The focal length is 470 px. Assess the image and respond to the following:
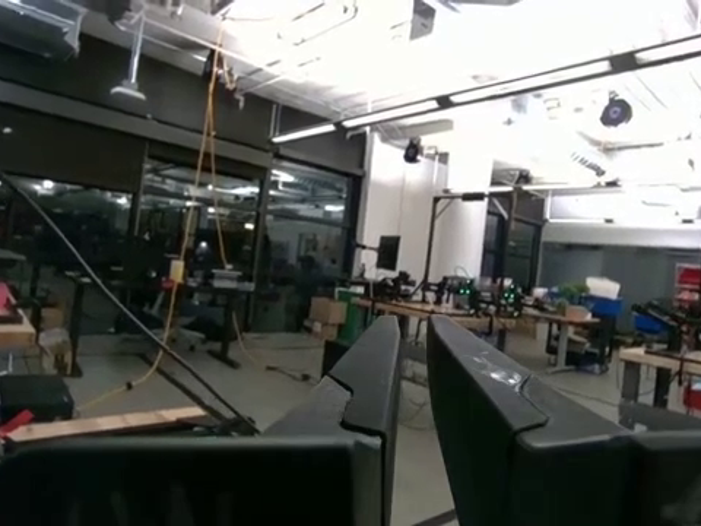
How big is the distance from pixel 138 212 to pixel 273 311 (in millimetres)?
1724

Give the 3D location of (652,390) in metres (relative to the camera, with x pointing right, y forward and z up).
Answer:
(1.870, 2.838, -0.793)

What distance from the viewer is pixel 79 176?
4332 millimetres

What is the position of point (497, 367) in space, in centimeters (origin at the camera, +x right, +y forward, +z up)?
(2.4, 7.7, -1.7)

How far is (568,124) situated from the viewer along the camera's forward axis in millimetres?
4693

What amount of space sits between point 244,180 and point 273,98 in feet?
3.01

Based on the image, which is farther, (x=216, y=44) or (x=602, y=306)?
(x=602, y=306)

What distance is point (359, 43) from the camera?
378.7cm

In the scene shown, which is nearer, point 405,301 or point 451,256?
point 405,301

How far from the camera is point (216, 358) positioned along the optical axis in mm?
4675

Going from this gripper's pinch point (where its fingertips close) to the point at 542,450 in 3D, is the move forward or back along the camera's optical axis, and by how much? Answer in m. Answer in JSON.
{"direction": "back", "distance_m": 0.057}

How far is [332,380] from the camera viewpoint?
7.4 centimetres

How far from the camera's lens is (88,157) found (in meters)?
4.36

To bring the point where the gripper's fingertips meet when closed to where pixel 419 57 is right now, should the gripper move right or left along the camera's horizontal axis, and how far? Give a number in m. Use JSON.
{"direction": "right", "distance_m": 0.547}

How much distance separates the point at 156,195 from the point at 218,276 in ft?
3.30

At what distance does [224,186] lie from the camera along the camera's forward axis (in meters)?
4.97

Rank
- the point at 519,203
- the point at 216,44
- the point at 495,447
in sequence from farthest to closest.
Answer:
the point at 519,203 → the point at 216,44 → the point at 495,447

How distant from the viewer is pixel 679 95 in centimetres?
368.7

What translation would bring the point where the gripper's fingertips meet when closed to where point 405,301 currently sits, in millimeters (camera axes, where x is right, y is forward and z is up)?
(465, 4043, -319)

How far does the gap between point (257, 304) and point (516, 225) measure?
2.98 meters

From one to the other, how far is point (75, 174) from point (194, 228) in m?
1.12

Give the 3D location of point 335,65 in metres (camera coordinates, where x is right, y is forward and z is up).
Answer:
(-0.132, 4.180, 1.743)

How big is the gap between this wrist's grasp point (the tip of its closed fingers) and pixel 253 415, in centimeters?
340.6

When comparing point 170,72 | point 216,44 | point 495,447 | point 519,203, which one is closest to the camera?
point 495,447

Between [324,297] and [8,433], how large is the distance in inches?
196.21

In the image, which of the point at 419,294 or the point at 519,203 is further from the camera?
the point at 519,203

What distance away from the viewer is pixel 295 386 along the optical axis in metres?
4.02
